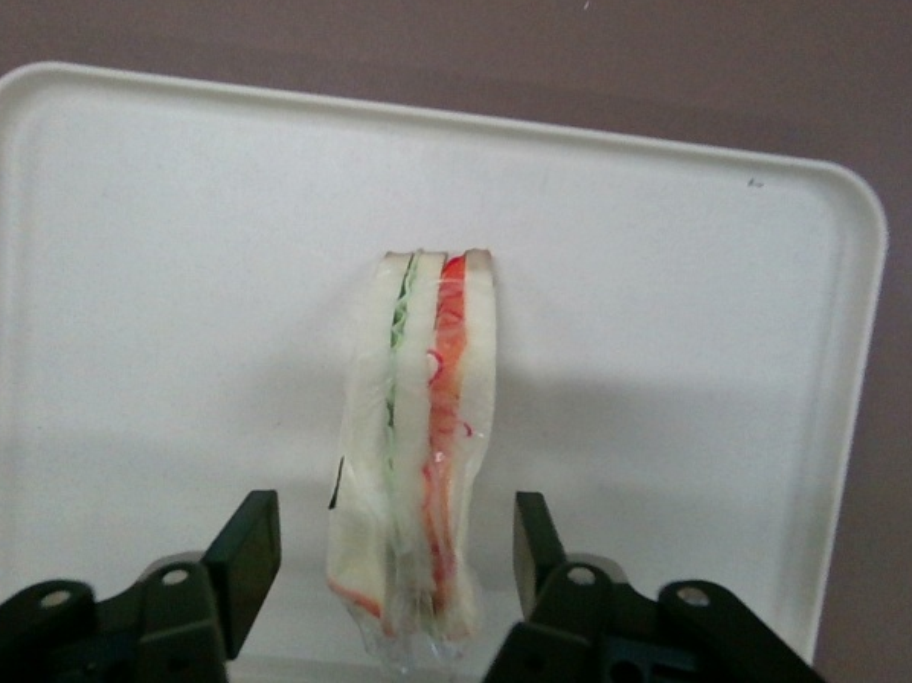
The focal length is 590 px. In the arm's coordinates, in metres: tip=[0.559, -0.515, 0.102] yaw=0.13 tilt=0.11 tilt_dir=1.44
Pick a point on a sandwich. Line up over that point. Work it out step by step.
Sandwich: at (418, 455)
Going straight down, the gripper lands at: (402, 489)
Error right in the image ≈ 0.005 m
Error up in the image ≈ 0.010 m
Image right, in the arm's axes = (cos(yaw), sin(yaw)) = (cos(0.13), sin(0.13)) = (0.992, 0.130)
Image up, in the arm's axes = (-sin(yaw), cos(yaw)) = (-0.130, 0.992)
Move = error right × image right + error up × image up = 0.005 × (0.992, 0.130) + 0.010 × (-0.130, 0.992) = (0.004, 0.011) m
New position = tip + move = (0.559, -0.515) + (0.004, 0.011) = (0.563, -0.504) m
Length of the move = √(0.004² + 0.011²) = 0.012 m
Lined up before the move (within 0.02 m)? 0.012 < 0.02, so yes
